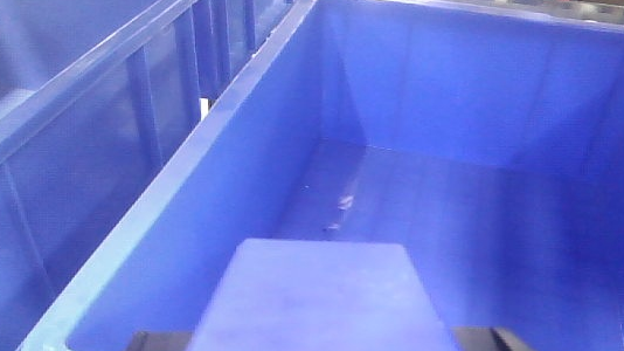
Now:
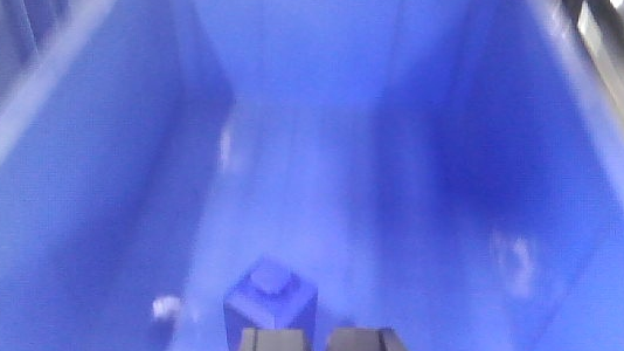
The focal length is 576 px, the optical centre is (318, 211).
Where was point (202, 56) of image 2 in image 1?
[342, 105]
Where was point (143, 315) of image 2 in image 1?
hidden
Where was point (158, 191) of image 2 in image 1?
[289, 224]
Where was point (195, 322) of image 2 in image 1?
hidden
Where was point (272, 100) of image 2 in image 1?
[402, 151]
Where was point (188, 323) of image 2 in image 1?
hidden
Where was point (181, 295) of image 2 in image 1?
hidden
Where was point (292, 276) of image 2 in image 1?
hidden
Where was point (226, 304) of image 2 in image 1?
hidden
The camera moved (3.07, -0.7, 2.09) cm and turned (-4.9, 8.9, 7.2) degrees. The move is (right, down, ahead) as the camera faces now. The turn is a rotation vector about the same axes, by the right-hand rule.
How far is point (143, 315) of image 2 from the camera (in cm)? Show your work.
In image 1: hidden, so can't triangulate
Depth ~ 42.8 cm
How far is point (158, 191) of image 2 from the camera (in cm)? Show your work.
In image 1: (289, 224)
Lens distortion: small
With the camera's turn undone = (289, 224) rotated by (4.9, -8.9, -7.2) degrees = (197, 184)
Shift in x = 197 - 158 = 39 px
Pixels from centre = 197 - 318 = -121 px
Depth = (focal length * move right - pixels from centre * move ahead) / shift = (576 * 3.07 - (-121) * 2.09) / 39 = (1768.32 - (-252.89)) / 39 = 2021.21 / 39 = 51.8 cm
